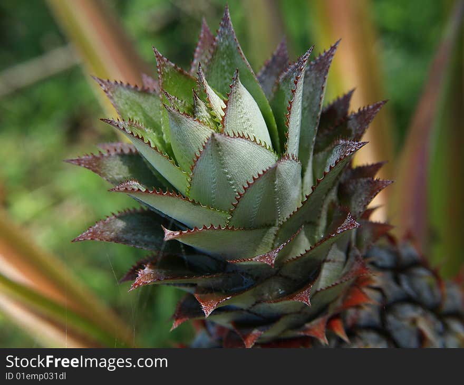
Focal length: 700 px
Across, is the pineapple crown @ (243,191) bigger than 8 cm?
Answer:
Yep
